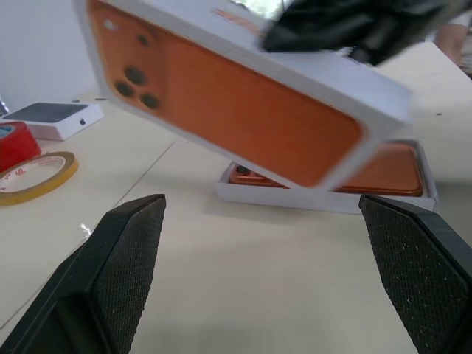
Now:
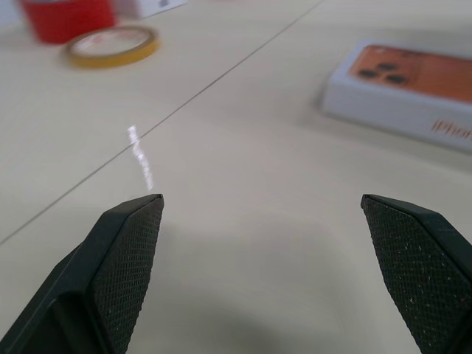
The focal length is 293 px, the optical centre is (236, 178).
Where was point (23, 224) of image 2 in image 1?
out of view
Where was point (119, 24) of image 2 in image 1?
[42, 151]
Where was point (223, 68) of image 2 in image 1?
[135, 178]
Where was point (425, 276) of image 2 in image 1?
on the gripper
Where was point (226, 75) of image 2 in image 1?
[138, 184]
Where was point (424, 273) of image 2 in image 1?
on the gripper
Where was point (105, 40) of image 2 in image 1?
[28, 171]
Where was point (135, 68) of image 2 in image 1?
[56, 195]
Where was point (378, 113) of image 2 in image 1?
[260, 193]
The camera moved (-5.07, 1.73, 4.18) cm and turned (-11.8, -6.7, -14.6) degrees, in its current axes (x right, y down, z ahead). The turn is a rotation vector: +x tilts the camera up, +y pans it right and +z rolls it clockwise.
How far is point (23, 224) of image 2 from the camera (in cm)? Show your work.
Match in image 1: out of view, so can't triangulate
Estimated depth ≈ 16.1 cm
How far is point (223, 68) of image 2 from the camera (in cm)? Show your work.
Match in image 1: (135, 178)
Lens distortion: small
Without the rotation = (135, 178) rotated by (11.8, 6.7, 14.6) degrees = (180, 97)
Disparity in x = 180 - 223 = -43 px
Pixels from centre = 180 - 236 = -56 px
Depth = (focal length * move right - pixels from centre * move ahead) / disparity = (293 * (-5.07) - (-56) * 4.18) / (-43) = (-1485.51 - (-234.08)) / (-43) = -1251.43 / (-43) = 29.1 cm
